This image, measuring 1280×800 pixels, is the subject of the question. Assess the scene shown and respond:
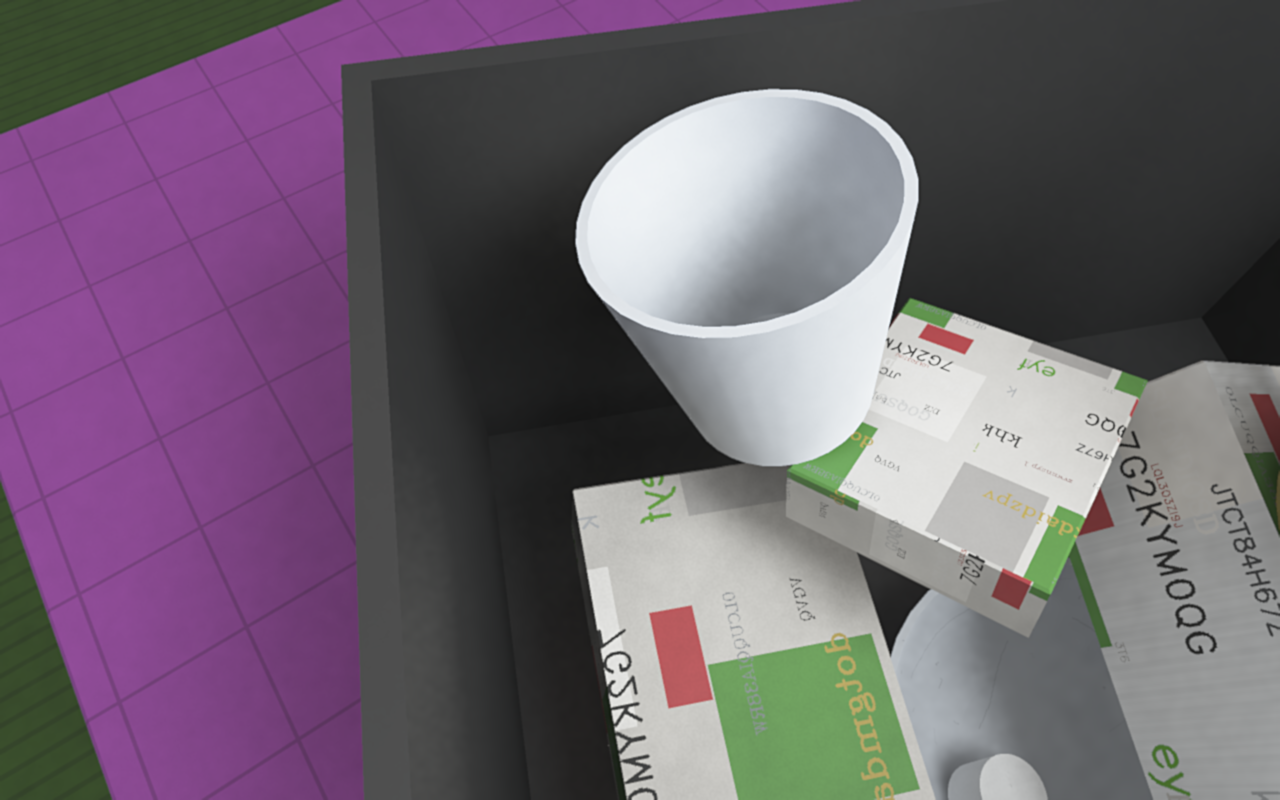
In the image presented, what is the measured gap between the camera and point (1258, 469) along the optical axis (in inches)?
10.11

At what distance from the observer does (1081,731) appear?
359mm

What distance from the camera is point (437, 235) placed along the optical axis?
0.299 m

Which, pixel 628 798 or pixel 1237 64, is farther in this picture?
pixel 1237 64

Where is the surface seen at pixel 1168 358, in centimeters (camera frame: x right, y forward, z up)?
(27.6, 45.3, 2.2)

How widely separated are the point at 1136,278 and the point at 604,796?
1.118 ft

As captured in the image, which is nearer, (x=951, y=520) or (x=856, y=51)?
(x=951, y=520)

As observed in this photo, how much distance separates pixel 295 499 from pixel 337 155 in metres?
0.226

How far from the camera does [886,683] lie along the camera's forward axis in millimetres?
299

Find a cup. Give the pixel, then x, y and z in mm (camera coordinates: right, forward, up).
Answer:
[757,252], at (37, 271, 46)

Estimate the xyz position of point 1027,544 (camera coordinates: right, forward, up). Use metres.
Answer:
(0.105, 0.234, -0.039)

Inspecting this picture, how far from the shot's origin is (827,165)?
238 millimetres

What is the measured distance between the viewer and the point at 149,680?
0.375 metres

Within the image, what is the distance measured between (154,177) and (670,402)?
34.4 cm

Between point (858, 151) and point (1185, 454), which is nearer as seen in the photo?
point (858, 151)

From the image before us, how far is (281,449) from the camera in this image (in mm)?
429

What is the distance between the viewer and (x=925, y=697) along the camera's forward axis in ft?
1.178

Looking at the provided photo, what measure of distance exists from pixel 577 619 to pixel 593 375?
0.110 m
